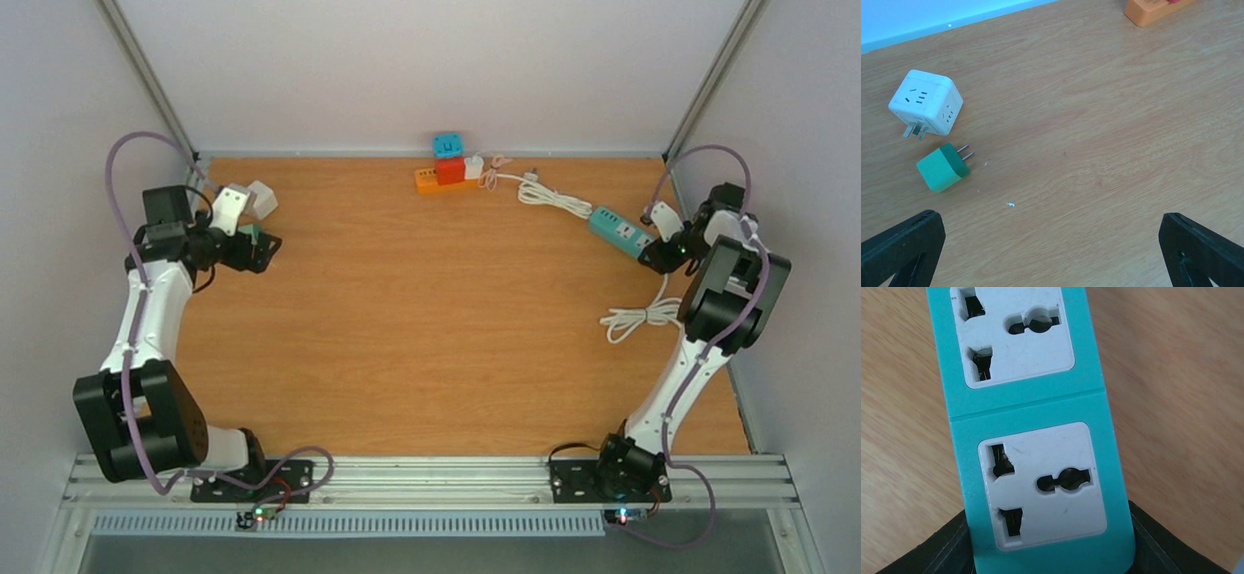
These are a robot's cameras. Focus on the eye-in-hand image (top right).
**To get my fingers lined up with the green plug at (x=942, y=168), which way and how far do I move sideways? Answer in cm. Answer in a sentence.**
The off-center distance of the green plug at (x=942, y=168) from the gripper centerline is 12.5 cm to the left.

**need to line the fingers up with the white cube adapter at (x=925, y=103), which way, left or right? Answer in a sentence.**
Relative to my fingers, the white cube adapter at (x=925, y=103) is on my left.

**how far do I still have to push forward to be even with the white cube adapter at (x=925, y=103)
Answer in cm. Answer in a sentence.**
The approach depth from the fingertips to the white cube adapter at (x=925, y=103) is about 18.1 cm.

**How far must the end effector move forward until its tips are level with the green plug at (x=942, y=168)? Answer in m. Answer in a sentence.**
To be level with the green plug at (x=942, y=168), the gripper must still advance 0.150 m.

